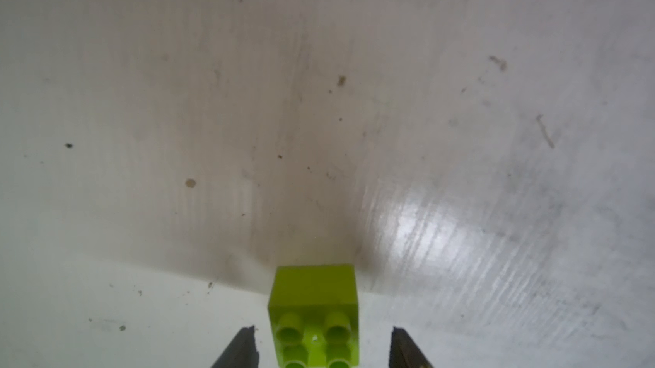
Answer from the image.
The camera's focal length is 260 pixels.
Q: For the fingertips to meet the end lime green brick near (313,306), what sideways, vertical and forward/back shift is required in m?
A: left by 0.003 m, up by 0.020 m and back by 0.002 m
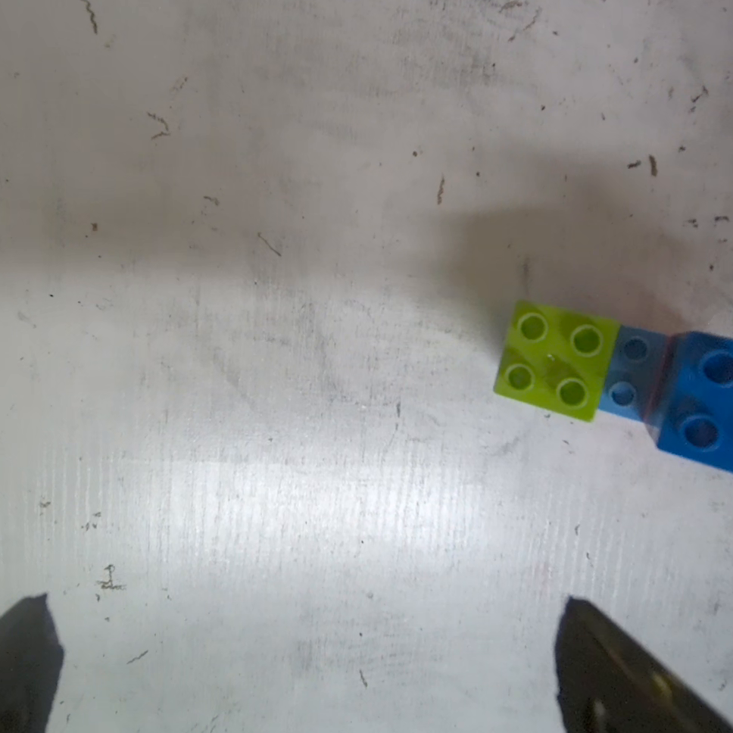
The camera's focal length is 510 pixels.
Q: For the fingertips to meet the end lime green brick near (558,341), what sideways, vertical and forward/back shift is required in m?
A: right by 0.089 m, up by 0.007 m and forward by 0.096 m
